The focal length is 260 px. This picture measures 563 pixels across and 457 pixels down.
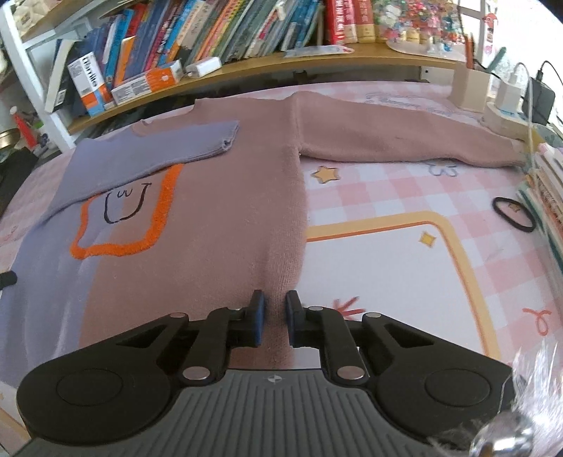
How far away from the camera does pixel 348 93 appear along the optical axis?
0.35 metres

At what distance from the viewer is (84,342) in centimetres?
14.3

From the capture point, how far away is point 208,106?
0.35 meters

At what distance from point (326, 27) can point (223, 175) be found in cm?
39.4

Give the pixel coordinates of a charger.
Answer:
(508,96)

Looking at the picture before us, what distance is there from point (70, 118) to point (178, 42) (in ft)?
1.10

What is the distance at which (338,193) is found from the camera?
8.75 inches

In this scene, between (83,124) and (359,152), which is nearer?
(359,152)

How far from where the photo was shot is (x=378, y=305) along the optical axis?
0.16m

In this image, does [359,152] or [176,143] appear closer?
[359,152]

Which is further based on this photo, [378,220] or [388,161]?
[388,161]

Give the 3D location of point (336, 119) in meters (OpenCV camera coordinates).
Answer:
(0.073, -0.129, 0.270)

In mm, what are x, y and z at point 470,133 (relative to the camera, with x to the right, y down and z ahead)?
(239, -121, 231)

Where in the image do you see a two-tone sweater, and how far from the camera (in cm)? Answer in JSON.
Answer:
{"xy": [225, 197], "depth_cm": 22.2}

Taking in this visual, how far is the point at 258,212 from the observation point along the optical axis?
0.20m

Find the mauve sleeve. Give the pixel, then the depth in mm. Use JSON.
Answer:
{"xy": [387, 130], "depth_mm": 247}

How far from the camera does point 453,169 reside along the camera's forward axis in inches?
8.61

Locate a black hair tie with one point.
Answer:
(514, 214)

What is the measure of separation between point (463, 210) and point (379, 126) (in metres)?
0.13

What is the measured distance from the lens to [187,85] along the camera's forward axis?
0.41m

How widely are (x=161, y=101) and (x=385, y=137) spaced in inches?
22.41
